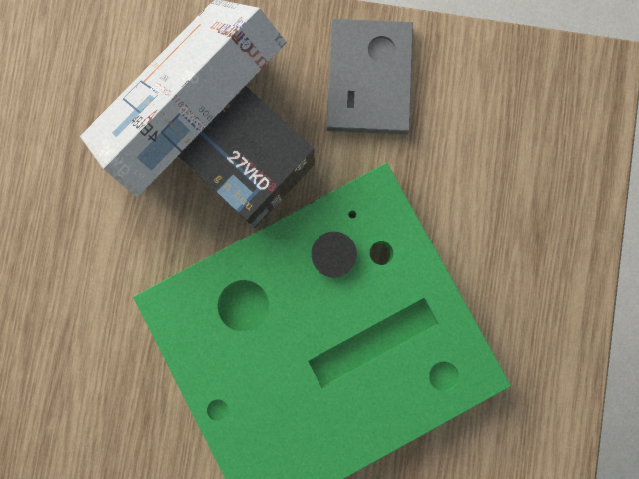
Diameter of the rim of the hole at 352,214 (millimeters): 5 mm
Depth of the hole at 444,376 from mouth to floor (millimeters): 5 mm
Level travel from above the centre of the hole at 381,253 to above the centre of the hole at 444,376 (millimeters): 85 mm
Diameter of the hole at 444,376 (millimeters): 18 mm
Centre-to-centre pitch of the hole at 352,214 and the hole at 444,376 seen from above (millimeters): 115 mm
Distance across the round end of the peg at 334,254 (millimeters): 29 mm
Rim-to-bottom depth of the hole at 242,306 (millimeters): 11 mm
